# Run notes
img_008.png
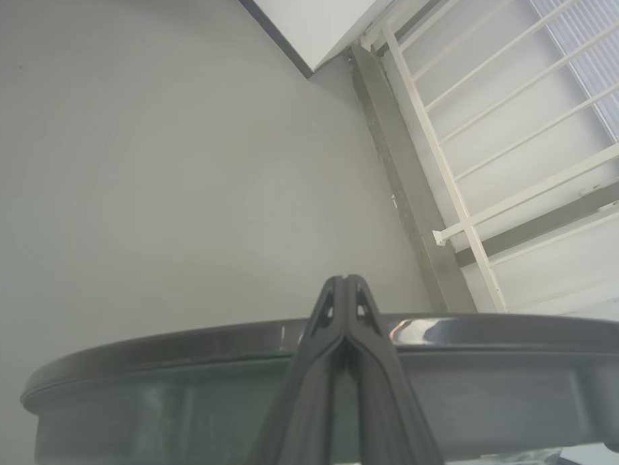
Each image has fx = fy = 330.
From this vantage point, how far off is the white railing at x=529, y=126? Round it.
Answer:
The white railing at x=529, y=126 appears at a camera distance of 92 centimetres.
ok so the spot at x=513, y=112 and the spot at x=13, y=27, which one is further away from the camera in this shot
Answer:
Between the spot at x=513, y=112 and the spot at x=13, y=27, the object deeper in the scene is the spot at x=513, y=112.
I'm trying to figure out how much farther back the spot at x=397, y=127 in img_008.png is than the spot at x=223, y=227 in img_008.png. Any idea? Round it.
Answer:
Along the optical axis, the spot at x=397, y=127 in img_008.png lies beyond the spot at x=223, y=227 in img_008.png by 54 centimetres.
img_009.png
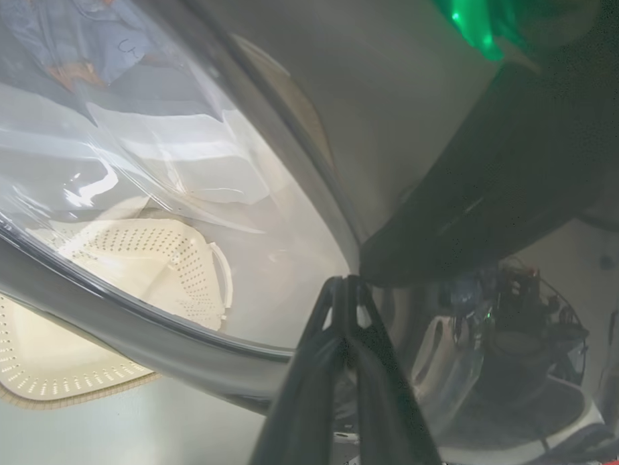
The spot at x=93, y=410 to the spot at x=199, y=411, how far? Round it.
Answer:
The distance separating the spot at x=93, y=410 and the spot at x=199, y=411 is roughly 15 centimetres.
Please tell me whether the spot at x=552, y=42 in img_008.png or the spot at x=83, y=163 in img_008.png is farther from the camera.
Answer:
Seen from the camera, of the spot at x=552, y=42 in img_008.png and the spot at x=83, y=163 in img_008.png the further one is the spot at x=552, y=42 in img_008.png.
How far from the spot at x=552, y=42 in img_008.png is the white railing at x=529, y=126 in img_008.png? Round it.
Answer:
The actual distance between the white railing at x=529, y=126 in img_008.png and the spot at x=552, y=42 in img_008.png is close to 25 centimetres.
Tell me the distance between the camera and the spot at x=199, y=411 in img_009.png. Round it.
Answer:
The range from the camera to the spot at x=199, y=411 in img_009.png is 56 centimetres.
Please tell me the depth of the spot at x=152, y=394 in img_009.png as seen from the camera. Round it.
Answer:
From the lens, the spot at x=152, y=394 in img_009.png is about 54 centimetres away.
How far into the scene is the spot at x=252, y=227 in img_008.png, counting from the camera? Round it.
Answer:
Relative to the camera, the spot at x=252, y=227 in img_008.png sits at a depth of 80 centimetres.
